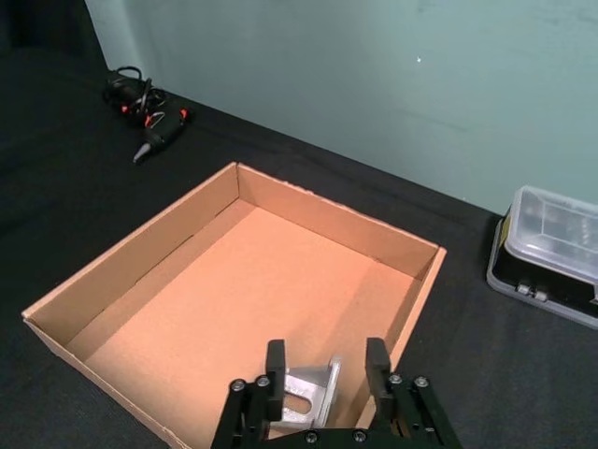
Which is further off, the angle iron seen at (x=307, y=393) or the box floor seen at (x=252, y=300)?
the box floor
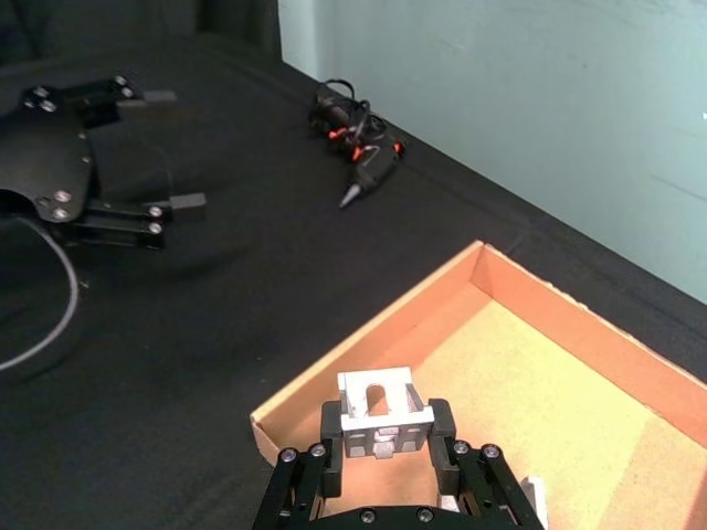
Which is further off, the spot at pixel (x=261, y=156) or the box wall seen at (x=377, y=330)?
the spot at pixel (x=261, y=156)
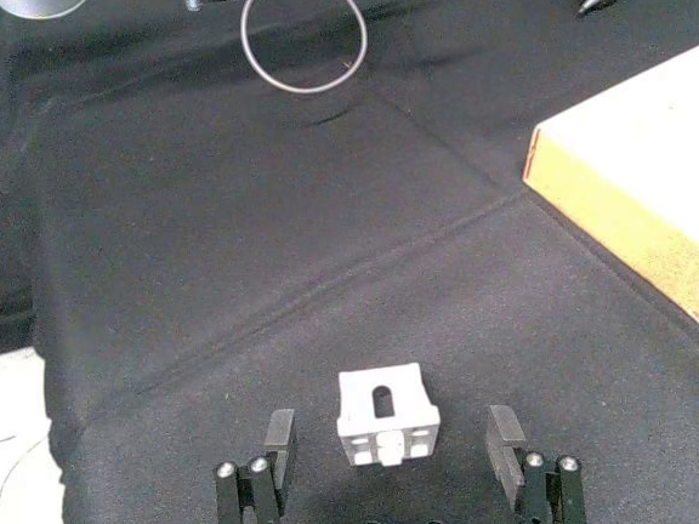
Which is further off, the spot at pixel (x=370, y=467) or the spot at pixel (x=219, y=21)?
the spot at pixel (x=219, y=21)
